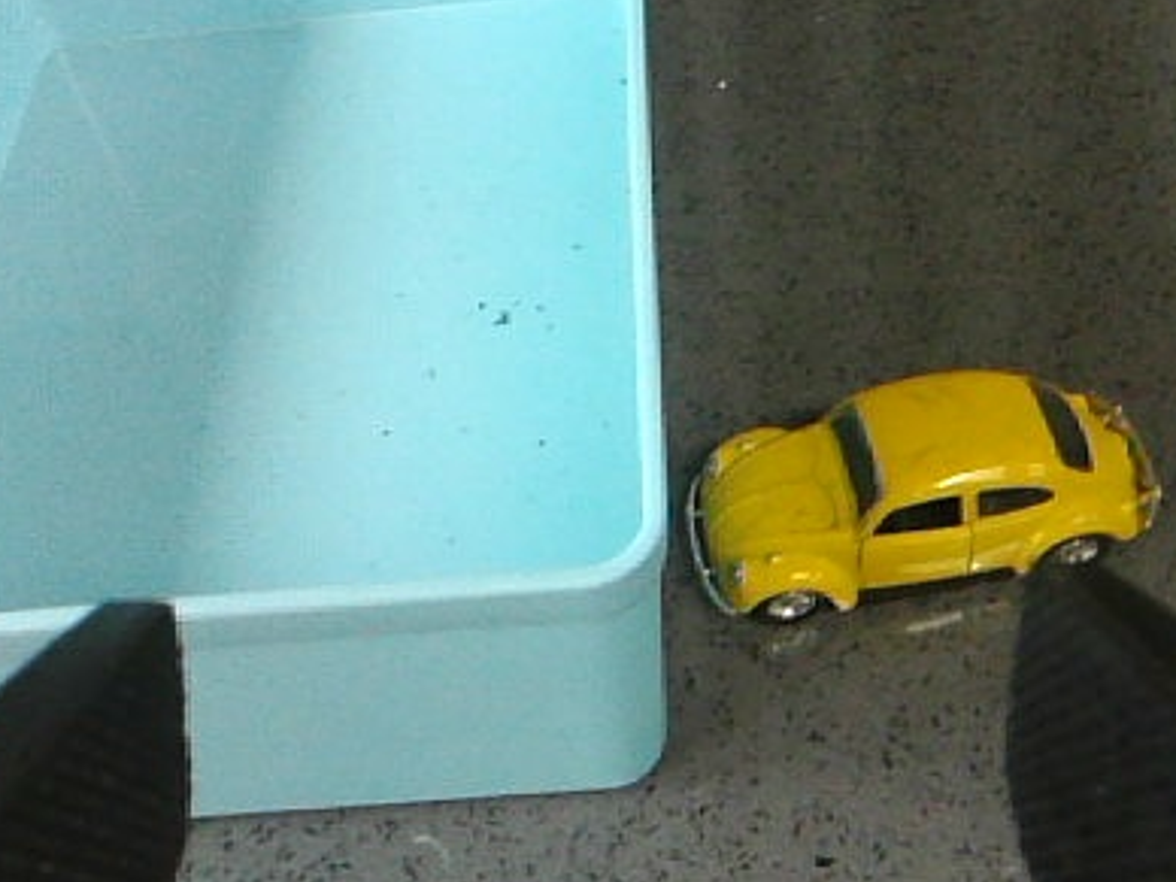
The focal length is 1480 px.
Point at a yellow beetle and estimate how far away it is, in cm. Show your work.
Position in the image: (971, 471)
Opposite edges: (688, 531), (1140, 442)
Apparent size = √((1140 − 688)² + (531 − 442)²) = 461 px
Actual size ≈ 11.3 cm
Depth = focal length × actual size ÷ apparent size = 1480 × 11.3 ÷ 461 = 36.3 cm
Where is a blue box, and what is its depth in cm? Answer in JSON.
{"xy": [162, 204], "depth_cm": 48.8}
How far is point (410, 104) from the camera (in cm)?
50.8
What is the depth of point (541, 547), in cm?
38.4
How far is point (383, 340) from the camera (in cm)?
43.7
